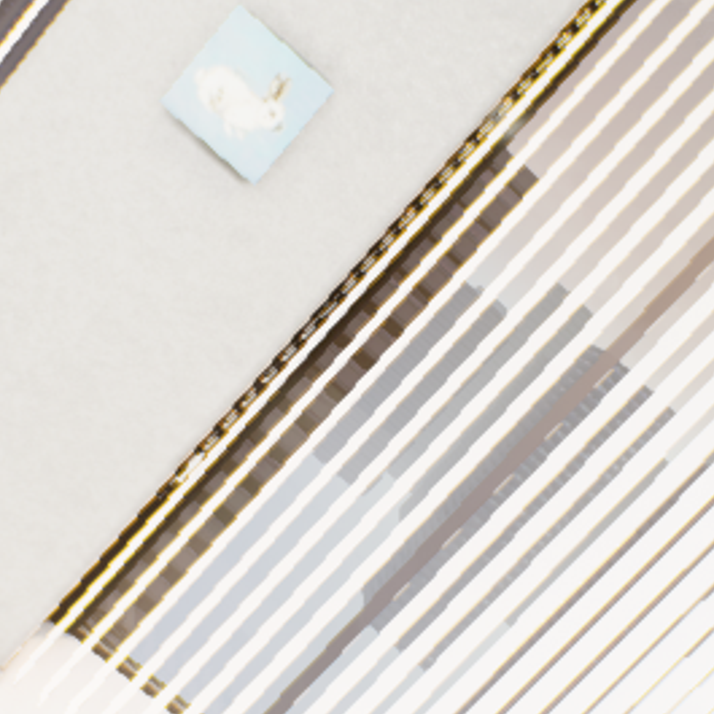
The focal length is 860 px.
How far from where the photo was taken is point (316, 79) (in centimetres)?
221

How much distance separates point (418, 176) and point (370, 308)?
188 feet

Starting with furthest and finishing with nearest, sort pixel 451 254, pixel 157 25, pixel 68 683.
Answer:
pixel 451 254
pixel 68 683
pixel 157 25

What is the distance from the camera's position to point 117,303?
232cm

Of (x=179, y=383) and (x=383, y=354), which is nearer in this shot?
(x=179, y=383)

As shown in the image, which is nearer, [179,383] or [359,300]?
[179,383]

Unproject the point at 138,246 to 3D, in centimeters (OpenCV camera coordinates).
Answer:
(-59, -30, 229)

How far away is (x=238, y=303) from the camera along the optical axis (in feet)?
7.62

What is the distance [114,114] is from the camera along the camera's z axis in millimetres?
2233

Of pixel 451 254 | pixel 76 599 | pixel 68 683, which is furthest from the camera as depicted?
pixel 451 254

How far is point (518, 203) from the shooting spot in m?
58.4

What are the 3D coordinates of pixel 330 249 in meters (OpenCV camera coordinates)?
(-0.08, -0.29, 2.30)

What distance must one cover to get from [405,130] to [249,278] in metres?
0.57

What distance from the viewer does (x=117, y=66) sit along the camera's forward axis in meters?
2.21

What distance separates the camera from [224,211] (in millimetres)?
2280

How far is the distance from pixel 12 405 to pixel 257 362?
69cm

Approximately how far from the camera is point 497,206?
192ft

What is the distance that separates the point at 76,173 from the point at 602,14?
163 cm

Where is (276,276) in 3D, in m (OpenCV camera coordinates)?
(-0.22, -0.22, 2.31)

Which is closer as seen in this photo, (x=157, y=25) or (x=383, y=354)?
(x=157, y=25)

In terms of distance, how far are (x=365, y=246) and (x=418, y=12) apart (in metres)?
0.61

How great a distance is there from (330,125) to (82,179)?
670 millimetres

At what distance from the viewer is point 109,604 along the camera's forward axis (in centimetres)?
6288
